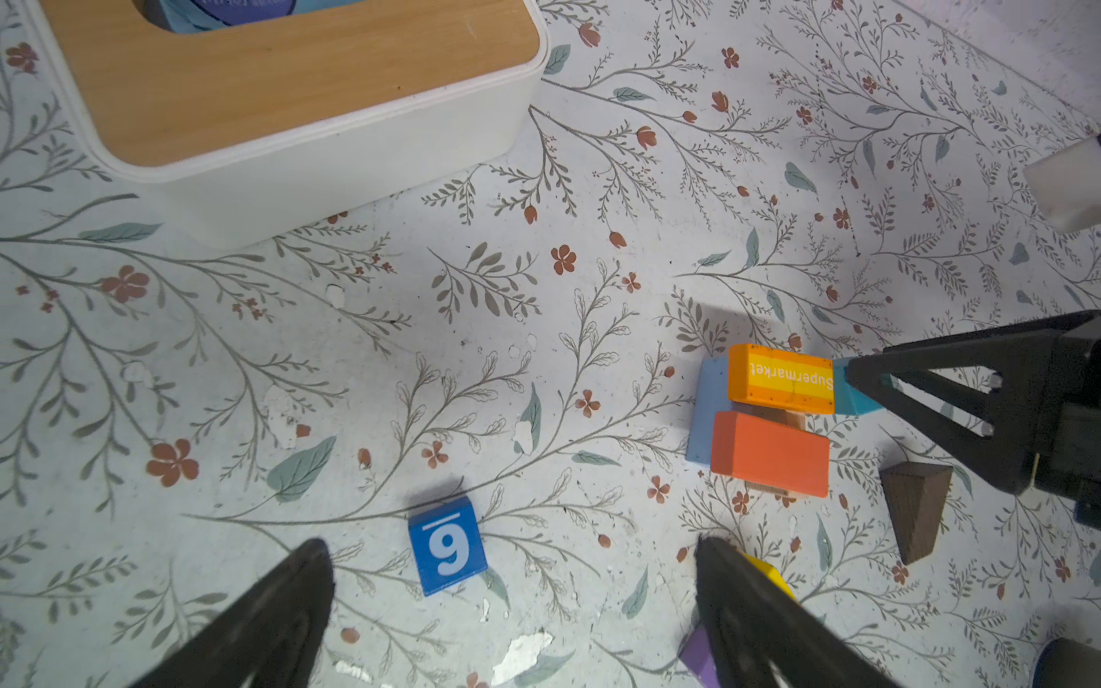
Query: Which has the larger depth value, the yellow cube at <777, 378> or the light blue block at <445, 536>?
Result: The yellow cube is deeper.
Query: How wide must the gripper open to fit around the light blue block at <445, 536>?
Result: 2.9 cm
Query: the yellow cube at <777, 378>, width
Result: I'd put it at 2.9 cm.
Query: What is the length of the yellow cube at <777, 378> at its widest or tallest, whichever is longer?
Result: Looks like 6.0 cm.
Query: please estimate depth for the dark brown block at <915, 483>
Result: The camera is 24.9 cm from the dark brown block at <915, 483>.
